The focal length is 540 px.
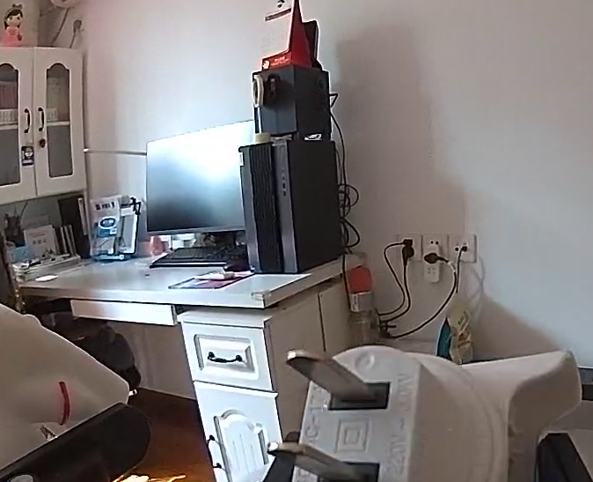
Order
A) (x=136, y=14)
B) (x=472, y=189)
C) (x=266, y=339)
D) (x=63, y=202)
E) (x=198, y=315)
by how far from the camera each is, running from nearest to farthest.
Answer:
(x=266, y=339) < (x=198, y=315) < (x=472, y=189) < (x=136, y=14) < (x=63, y=202)

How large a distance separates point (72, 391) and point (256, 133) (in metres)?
1.449

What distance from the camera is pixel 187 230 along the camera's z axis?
6.326ft

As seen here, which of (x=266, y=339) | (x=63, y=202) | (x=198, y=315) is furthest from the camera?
(x=63, y=202)

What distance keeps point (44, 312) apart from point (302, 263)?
110.1 cm

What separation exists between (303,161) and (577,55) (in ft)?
2.725

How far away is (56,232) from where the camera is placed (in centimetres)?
250.9

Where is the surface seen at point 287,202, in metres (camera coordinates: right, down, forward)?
(-0.027, -0.104, 1.475)

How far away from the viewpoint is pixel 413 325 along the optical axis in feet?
5.411

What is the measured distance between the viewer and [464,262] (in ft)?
5.118

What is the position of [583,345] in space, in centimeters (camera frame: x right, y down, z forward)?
(82.1, 29.4, 138.4)

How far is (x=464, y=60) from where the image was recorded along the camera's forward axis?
149.3 centimetres

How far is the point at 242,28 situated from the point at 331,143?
65.3cm

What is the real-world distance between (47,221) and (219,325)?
5.050 ft

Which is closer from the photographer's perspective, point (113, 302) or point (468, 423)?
point (468, 423)

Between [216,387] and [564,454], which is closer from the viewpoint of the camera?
[564,454]

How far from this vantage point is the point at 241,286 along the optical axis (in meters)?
1.417

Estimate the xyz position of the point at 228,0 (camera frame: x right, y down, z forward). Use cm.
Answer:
(-30.1, -92.2, 194.9)

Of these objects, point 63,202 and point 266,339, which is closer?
point 266,339

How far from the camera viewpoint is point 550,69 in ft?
4.464

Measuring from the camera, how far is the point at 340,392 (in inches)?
3.46

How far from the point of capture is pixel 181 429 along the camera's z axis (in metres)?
2.169

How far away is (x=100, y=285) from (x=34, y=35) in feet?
5.084
